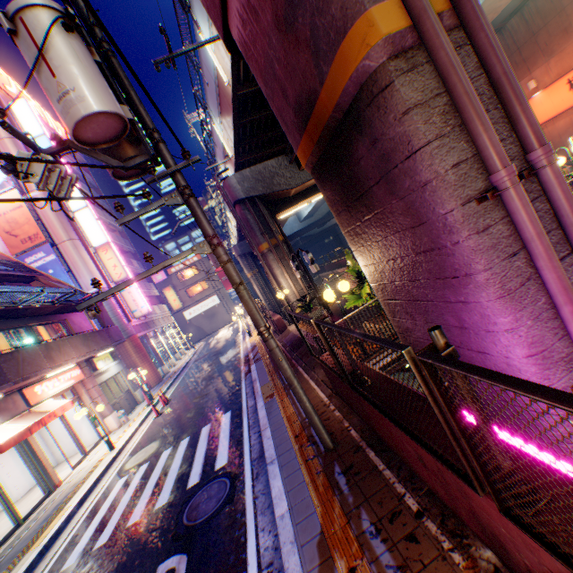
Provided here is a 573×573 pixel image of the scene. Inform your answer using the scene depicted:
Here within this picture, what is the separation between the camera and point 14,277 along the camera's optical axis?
16.9m

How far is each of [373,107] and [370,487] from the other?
489 centimetres

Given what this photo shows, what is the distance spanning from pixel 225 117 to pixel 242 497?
13167mm

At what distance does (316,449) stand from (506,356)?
3.44m

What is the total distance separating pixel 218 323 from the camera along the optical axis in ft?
160

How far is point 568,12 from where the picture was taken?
13406mm

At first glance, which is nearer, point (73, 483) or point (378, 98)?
point (378, 98)

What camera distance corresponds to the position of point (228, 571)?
405cm

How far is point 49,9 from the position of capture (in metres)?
3.75

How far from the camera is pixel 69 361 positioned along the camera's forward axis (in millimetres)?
13172

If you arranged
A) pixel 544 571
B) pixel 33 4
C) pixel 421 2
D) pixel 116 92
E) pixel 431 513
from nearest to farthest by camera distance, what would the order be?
pixel 544 571
pixel 421 2
pixel 431 513
pixel 33 4
pixel 116 92

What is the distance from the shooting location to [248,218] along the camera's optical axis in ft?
54.9

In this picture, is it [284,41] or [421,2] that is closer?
[421,2]

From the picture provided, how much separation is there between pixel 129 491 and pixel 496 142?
1110 centimetres

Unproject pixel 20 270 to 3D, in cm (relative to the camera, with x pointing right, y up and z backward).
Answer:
(-1566, 92, -1684)

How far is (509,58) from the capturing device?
53.3 ft

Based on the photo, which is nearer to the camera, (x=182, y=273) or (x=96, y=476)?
(x=96, y=476)

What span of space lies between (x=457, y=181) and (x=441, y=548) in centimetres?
382

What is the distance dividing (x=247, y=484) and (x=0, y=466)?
46.1 feet

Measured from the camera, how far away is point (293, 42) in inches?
161

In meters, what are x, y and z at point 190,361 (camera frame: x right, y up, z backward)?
(-9.54, -7.41, -28.39)

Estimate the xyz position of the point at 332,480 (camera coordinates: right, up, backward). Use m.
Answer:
(0.70, -2.93, -4.34)

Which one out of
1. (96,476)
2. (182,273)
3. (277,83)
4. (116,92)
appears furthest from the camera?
(182,273)
